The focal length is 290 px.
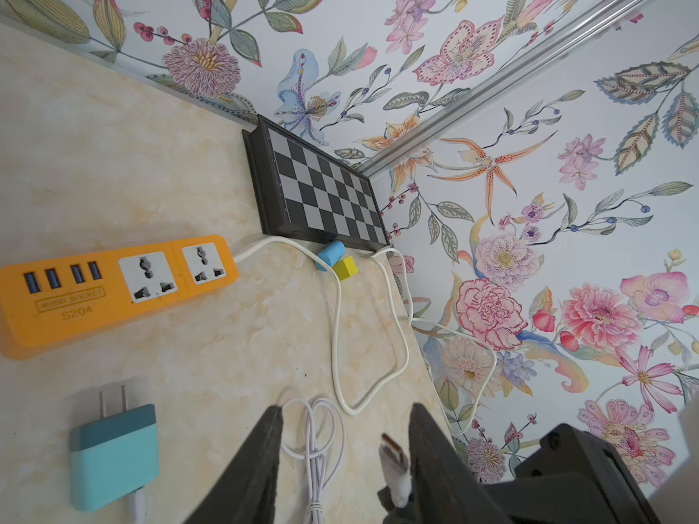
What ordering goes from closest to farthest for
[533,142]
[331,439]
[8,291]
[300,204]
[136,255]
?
[8,291] < [136,255] < [331,439] < [300,204] < [533,142]

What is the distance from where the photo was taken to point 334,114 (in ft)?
1.789

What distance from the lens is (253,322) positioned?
1.076ft

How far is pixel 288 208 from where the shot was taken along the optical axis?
0.393 m

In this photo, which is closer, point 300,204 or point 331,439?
point 331,439

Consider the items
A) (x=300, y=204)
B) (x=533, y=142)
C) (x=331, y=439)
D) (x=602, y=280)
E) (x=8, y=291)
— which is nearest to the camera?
(x=8, y=291)

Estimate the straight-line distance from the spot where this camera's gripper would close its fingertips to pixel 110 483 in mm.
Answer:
177

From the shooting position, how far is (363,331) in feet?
1.650

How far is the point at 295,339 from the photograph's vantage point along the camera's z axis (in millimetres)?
371

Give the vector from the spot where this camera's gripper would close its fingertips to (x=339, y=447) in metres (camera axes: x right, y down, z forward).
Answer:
(-0.012, 0.167, 0.273)

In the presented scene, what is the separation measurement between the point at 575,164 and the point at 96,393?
0.767 metres

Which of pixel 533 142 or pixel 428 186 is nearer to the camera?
pixel 533 142

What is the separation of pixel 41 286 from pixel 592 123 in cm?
79.9

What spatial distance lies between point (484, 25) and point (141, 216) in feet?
1.843

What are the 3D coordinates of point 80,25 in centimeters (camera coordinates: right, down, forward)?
(-25.7, -21.2, 27.4)

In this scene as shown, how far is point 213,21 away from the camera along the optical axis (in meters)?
0.316

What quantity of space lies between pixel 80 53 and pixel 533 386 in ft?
2.830

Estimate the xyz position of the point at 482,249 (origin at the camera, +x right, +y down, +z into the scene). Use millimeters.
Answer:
(300, -28, 667)

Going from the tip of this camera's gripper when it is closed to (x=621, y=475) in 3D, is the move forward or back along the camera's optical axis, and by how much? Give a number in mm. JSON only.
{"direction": "forward", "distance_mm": 35}

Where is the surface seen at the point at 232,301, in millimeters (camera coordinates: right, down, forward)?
(-125, 39, 314)

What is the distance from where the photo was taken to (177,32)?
0.314 m

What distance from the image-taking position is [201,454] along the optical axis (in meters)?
0.243

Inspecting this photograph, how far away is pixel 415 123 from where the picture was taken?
68.4 centimetres

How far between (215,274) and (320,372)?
185 mm

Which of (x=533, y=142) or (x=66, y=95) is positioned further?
(x=533, y=142)

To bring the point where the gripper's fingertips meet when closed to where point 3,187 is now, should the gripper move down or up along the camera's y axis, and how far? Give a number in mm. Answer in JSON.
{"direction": "up", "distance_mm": 96}

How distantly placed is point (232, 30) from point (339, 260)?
0.332 meters
